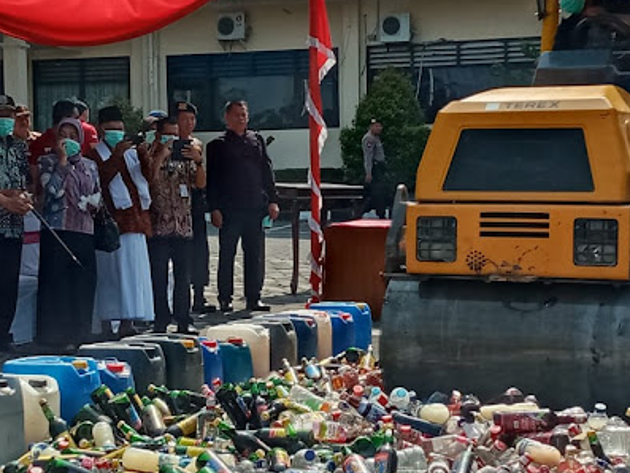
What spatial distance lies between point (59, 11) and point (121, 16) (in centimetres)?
59

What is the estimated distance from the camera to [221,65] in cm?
2957

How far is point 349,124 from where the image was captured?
28.7 meters

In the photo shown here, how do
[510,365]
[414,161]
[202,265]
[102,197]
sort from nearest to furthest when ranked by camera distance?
[510,365] → [102,197] → [202,265] → [414,161]

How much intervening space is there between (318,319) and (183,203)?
245 centimetres

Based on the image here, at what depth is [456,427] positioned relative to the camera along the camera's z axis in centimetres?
741

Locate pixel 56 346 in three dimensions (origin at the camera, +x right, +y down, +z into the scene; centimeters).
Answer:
(-199, 85, 1082)

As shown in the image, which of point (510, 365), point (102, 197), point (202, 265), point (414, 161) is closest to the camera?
point (510, 365)

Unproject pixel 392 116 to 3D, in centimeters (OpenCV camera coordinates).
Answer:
(140, -216, 2551)

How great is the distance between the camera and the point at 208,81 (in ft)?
97.3

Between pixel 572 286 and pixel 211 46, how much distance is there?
22.4 m

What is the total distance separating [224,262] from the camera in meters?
13.5

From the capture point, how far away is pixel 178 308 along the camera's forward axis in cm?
1190

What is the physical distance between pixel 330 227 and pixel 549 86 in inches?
166

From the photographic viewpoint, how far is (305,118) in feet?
94.5

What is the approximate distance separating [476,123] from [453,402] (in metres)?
1.60

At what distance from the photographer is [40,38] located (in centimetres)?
1364

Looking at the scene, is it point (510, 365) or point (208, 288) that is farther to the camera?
point (208, 288)

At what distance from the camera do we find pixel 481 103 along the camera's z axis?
8186 mm

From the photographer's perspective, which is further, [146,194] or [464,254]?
[146,194]

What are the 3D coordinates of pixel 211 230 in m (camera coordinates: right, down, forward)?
(-1.73, -0.09, 23.66)

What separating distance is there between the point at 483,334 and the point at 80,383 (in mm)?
2252

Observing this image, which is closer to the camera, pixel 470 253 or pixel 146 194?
pixel 470 253
